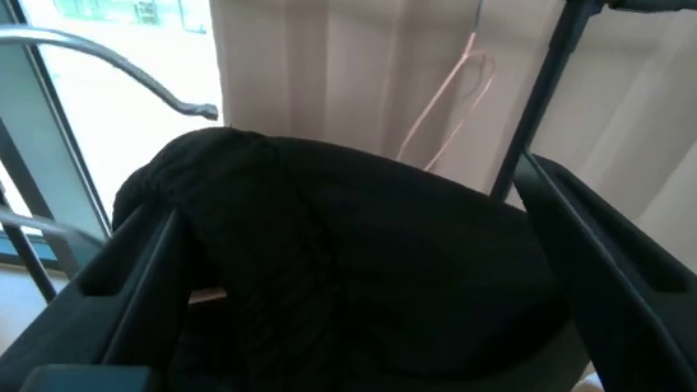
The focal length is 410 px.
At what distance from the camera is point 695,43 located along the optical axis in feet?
1.860

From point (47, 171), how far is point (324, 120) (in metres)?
0.871

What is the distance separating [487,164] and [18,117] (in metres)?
1.093

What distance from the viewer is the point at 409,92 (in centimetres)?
68.2

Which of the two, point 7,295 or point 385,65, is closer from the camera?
point 385,65

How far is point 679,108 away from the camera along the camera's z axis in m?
0.631

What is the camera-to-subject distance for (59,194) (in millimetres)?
1140

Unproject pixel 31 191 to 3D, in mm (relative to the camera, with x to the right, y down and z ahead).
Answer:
(-845, -12, 1061)

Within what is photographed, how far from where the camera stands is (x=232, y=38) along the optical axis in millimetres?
648

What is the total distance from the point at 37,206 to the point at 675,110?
1.425 m

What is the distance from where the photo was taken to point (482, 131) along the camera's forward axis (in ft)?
2.294

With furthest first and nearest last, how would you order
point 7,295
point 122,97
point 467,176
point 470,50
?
point 7,295
point 122,97
point 467,176
point 470,50

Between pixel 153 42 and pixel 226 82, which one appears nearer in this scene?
pixel 226 82

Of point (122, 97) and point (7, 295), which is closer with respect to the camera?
point (122, 97)

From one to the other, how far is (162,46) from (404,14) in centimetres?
55.9

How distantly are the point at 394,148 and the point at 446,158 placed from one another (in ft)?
0.324

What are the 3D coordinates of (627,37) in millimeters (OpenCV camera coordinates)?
(387, -220, 571)

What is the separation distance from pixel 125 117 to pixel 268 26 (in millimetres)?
593

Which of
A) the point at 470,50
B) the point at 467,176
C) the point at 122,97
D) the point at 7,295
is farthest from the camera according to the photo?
the point at 7,295

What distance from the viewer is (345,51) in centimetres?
63.1

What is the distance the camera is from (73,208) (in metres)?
1.206

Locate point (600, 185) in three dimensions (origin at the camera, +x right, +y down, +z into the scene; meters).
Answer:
(0.449, -0.019, 0.740)

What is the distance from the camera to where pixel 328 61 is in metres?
0.636
